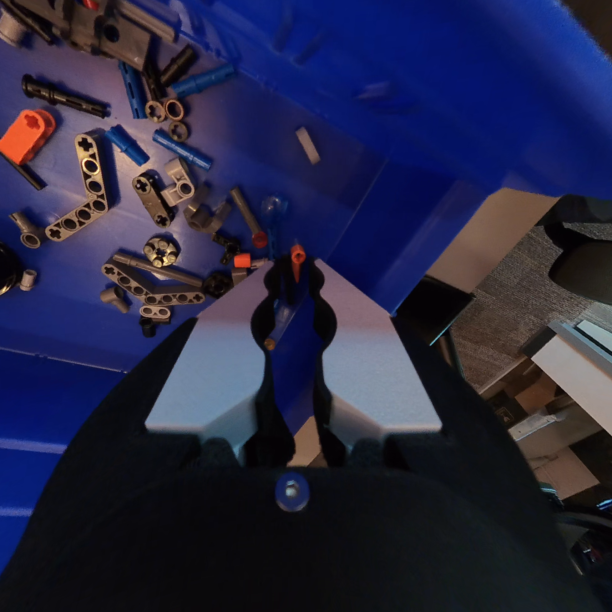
How do the spot at (x=576, y=209) and the spot at (x=67, y=396) compare, which is closer to the camera? Answer: spot at (x=67, y=396)
Tell me the distance from the camera to the spot at (x=127, y=300). I need it in centimeters. Leave out the unit. Answer: 15.6
What is the distance between the camera and the spot at (x=146, y=246)? I need it in centimeters. Leave out the unit. Answer: 13.6
